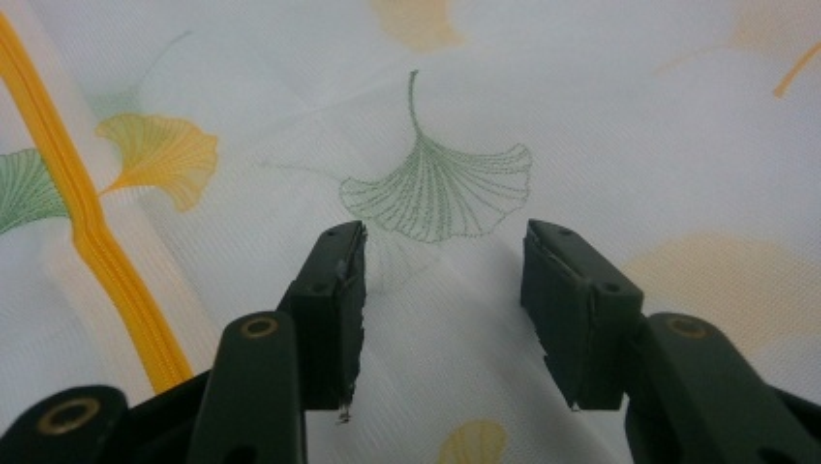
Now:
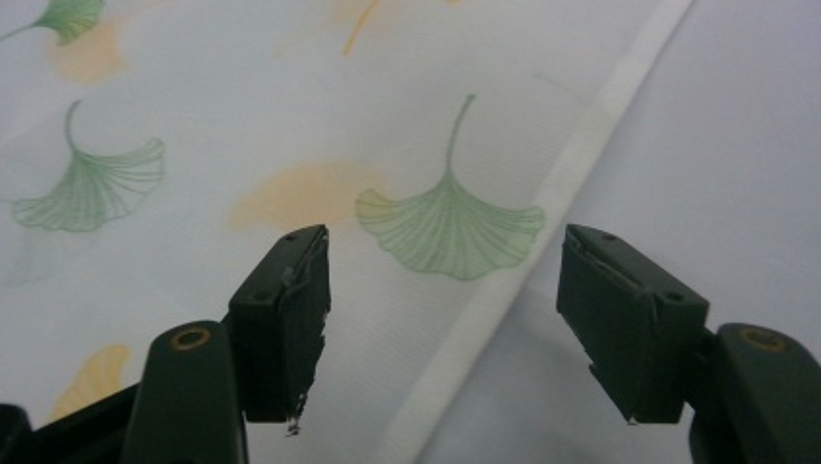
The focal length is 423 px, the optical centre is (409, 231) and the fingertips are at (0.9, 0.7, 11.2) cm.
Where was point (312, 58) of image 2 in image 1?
[715, 86]
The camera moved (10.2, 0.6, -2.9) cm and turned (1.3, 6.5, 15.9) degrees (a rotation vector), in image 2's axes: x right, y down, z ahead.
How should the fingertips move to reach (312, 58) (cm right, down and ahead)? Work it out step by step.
Same point in image 1: (715, 86)
Lens distortion: small
Without the rotation = (715, 86) rotated by (-1.3, -6.5, -15.9) degrees = (601, 39)
Parallax in x = 601 − 312 = 289 px
Pixels from centre = 601 − 409 = 192 px
Depth = (focal length × move right − pixels from centre × move ahead) ÷ parallax = (423 × 10.2 − 192 × (-2.9)) ÷ 289 = (4314.6 − (-556.8)) ÷ 289 = 4871.4 ÷ 289 = 16.9 cm
Right of the camera = (x − centre x) × depth ÷ focal length = (312 − 409) × 16.9 ÷ 423 = -3.9 cm
Down from the camera = (y − centre y) × depth ÷ focal length = (58 − 231) × 16.9 ÷ 423 = -6.9 cm
From the fingertips = (right, down, depth) − fingertips = (-3.9, -6.9, 16.9) − (0.9, 0.7, 11.2) = (-4.8, -7.6, 5.7) cm
Between the fingers? no
